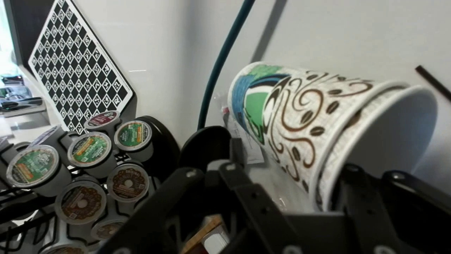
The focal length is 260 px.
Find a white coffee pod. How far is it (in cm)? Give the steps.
Position in the image: (38, 173)
Endpoints: (33, 191), (48, 145)
Span in pixels = √((48 - 33)² + (191 - 145)²) = 48 px
Actual span ≈ 5.0 cm
Depth = focal length · actual span / span in pixels = 260 · 5.0 / 48 = 27.1 cm
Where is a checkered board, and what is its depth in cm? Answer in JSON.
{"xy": [74, 68], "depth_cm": 51.5}
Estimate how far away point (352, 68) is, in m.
0.200
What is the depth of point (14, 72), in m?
1.023
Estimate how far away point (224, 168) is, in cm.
12.5
